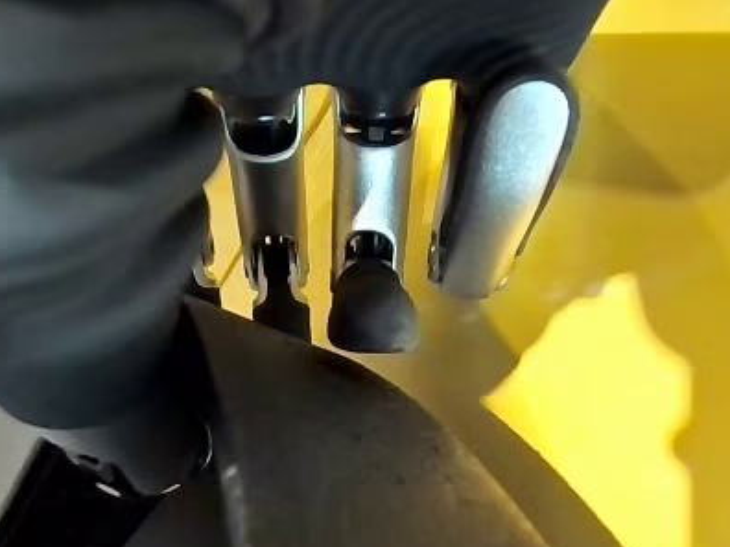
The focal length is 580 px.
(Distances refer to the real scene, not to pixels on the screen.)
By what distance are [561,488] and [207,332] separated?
0.092 m

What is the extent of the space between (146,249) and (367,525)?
0.133 feet

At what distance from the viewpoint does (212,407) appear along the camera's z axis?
0.071 meters

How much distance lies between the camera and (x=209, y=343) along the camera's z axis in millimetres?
78

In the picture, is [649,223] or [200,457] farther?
[649,223]

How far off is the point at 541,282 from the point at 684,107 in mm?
48

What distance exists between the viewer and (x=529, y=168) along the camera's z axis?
0.308 feet

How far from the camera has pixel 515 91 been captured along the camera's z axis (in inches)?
3.34

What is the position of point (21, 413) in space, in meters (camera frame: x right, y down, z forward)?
(-0.042, 0.017, 0.068)

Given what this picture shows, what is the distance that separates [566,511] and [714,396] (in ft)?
0.126

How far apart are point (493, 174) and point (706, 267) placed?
0.214 feet

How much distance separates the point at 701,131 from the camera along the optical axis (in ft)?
0.458

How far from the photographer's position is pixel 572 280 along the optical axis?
143mm

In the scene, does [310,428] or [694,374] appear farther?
[694,374]

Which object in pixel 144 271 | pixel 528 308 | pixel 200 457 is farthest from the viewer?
pixel 528 308

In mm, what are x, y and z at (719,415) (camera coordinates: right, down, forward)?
(72, 29, 119)

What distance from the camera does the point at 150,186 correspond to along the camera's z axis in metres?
0.057

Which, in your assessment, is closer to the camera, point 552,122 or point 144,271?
point 144,271

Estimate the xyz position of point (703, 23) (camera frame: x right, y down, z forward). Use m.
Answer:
(0.076, -0.055, 0.147)

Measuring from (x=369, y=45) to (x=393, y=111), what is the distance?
26 mm

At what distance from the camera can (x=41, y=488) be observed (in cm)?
11.2

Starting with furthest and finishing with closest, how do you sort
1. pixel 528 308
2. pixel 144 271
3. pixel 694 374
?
pixel 528 308, pixel 694 374, pixel 144 271

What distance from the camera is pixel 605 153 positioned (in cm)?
14.8
